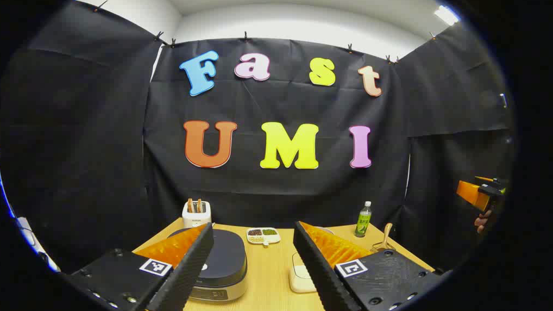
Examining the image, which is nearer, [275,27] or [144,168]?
[144,168]

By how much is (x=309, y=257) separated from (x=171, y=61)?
1.487 meters

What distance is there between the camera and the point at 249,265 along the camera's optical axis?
0.541 m

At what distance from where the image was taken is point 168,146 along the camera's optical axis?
947 mm

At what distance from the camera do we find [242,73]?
1055mm

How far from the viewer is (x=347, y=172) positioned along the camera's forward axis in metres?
1.096

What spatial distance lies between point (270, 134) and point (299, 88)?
41.6 cm

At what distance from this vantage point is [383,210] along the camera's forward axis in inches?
44.07

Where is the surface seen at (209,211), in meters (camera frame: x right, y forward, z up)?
(-0.303, 0.721, -0.299)

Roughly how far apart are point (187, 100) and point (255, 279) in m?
1.187

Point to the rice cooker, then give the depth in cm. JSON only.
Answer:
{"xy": [220, 265], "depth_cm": 32.2}

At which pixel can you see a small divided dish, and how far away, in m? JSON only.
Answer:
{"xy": [263, 234], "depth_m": 0.806}

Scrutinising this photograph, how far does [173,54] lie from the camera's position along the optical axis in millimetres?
963

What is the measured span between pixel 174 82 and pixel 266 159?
0.907m

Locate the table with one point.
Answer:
(267, 300)

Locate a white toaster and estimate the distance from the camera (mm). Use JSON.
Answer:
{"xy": [194, 217], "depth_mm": 641}

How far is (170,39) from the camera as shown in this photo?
943mm

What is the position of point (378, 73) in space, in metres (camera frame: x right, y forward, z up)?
(0.905, 1.155, 0.780)

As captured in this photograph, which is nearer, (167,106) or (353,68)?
(167,106)

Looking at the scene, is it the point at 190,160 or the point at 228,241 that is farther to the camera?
the point at 190,160

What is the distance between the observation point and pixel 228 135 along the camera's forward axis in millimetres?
1033
